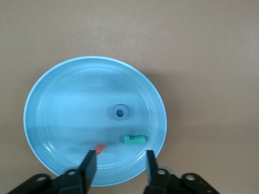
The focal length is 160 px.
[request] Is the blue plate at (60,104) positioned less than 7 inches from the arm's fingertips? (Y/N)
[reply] Y
